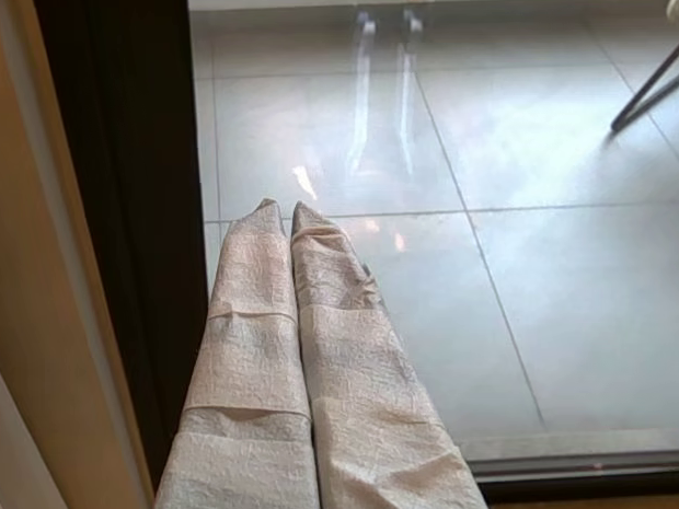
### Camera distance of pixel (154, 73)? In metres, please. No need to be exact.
0.52 metres.

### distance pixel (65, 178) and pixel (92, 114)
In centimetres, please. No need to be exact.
6 centimetres.

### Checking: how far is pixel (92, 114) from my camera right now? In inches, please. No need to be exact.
21 inches.

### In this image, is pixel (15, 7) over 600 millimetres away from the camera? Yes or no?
No.

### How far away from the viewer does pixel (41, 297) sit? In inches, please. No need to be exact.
21 inches.

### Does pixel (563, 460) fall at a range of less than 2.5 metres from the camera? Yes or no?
Yes.

